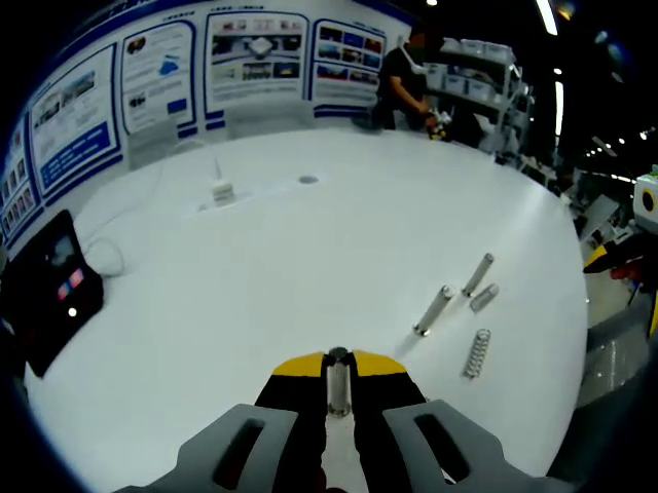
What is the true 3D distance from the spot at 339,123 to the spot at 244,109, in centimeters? 170.1 centimeters
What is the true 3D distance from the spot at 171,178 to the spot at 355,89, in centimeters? 229.1 centimeters
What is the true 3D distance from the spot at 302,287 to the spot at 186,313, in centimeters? 12.5 centimeters
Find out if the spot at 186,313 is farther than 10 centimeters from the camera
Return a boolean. true
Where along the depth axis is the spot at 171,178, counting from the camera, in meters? 0.448 meters
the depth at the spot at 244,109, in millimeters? 728 millimeters
